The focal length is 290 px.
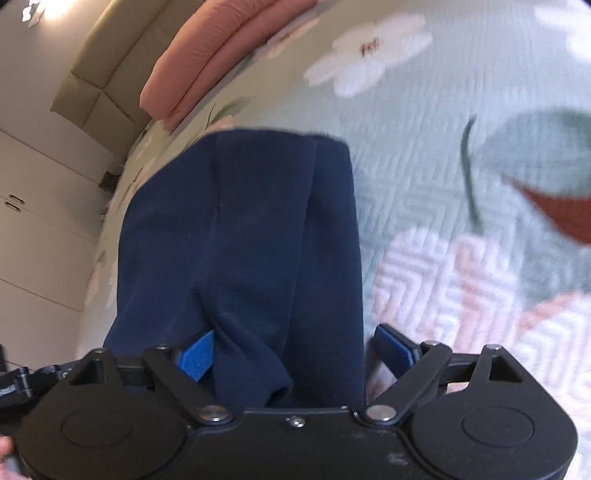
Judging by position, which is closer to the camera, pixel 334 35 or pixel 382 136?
pixel 382 136

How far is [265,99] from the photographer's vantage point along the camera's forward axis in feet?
1.410

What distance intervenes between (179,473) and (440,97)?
0.920 ft

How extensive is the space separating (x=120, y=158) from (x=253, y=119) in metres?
1.367

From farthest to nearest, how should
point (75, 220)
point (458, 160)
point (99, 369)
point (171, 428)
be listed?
point (75, 220), point (458, 160), point (99, 369), point (171, 428)

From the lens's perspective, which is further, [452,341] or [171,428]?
[452,341]

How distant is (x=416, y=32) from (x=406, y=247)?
299 millimetres

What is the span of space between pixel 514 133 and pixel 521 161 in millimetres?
27

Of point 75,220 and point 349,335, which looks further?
point 75,220

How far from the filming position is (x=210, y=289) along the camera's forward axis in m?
0.143

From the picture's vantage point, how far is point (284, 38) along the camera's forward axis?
55.7 centimetres

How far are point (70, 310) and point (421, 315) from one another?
1.799 meters

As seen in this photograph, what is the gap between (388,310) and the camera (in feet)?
0.529

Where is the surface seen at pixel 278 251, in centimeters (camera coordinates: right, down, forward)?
(-0.9, 0.6, 15.3)

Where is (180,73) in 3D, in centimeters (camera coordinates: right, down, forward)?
(-32.5, -48.2, 67.2)

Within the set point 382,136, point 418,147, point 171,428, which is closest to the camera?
point 171,428

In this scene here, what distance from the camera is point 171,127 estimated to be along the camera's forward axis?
0.805 meters

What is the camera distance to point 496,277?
0.127 metres

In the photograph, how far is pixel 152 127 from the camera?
1.171 meters

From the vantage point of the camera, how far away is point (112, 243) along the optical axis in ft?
2.454

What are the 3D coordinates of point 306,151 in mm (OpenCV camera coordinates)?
(7, -58, 181)

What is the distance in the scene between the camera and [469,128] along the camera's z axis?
176mm

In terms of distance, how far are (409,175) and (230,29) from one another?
71.4 cm
